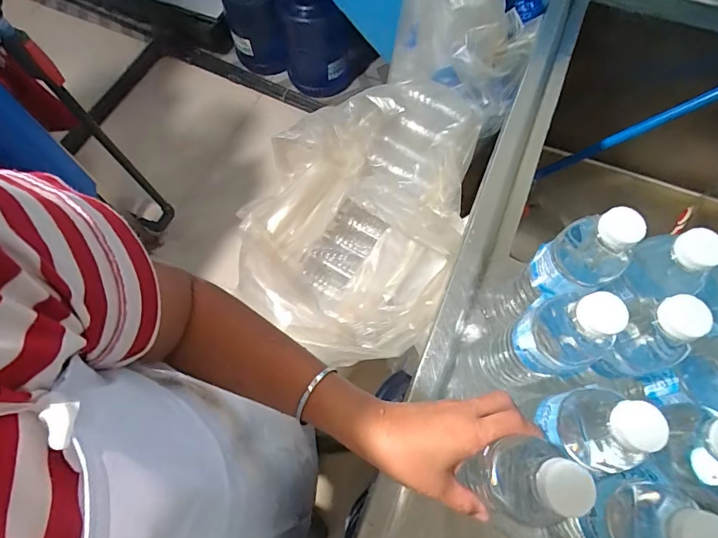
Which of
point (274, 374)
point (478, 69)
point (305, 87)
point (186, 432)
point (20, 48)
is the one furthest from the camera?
point (305, 87)

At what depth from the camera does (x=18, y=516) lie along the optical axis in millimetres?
160

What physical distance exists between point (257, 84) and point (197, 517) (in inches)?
74.96

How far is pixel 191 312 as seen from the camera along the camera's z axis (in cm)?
35.7

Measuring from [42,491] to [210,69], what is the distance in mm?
2035

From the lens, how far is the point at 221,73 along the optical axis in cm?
186.1

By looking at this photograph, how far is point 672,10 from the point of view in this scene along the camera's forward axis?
78.6 centimetres

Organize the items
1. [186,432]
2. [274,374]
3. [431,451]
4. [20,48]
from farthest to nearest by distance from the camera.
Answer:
[20,48] > [274,374] > [431,451] > [186,432]

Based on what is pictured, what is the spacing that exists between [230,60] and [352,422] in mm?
1866

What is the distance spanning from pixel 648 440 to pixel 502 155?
42.6 centimetres

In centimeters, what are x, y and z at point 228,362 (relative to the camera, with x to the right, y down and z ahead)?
(-11.1, 7.9, 36.2)

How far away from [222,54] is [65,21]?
2.972 ft

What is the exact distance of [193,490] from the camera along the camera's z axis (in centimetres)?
22.3

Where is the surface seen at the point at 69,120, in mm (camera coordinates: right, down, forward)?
(-690, -354, 1015)

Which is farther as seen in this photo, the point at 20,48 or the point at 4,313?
the point at 20,48

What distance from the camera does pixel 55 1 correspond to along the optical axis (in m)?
2.093

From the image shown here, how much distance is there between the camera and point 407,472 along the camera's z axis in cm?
32.7

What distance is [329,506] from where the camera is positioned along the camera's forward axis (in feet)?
4.003

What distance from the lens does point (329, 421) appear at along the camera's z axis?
1.113ft

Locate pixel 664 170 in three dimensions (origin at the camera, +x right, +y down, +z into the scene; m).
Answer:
(0.697, -0.224, 0.970)

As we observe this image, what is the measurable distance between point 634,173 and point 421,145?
507 mm

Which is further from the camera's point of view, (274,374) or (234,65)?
(234,65)

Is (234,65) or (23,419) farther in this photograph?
(234,65)
